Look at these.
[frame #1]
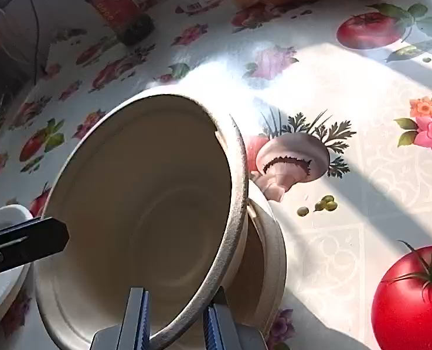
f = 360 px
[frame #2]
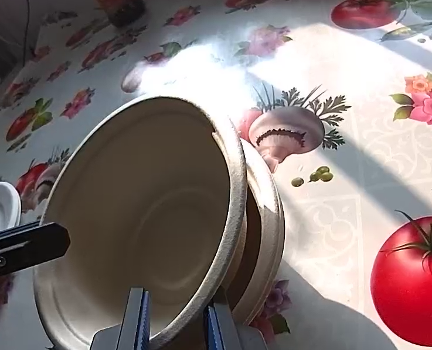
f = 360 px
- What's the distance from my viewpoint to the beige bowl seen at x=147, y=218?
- 20.2 cm
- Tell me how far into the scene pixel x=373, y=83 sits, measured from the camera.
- 24.3 cm
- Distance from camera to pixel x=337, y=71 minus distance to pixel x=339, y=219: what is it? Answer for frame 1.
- 8.1 cm
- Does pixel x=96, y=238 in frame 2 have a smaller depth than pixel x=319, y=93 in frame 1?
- yep
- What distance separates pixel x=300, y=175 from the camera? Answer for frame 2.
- 22.3 cm
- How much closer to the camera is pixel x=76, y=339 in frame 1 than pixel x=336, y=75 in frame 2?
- 12.0 cm
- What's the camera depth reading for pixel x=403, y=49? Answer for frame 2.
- 24.9 cm
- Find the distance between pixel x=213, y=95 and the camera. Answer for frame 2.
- 31.6 cm
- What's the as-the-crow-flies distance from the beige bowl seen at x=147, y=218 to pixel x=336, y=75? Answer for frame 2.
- 18.0 cm
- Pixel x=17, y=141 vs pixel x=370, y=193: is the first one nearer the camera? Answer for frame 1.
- nope
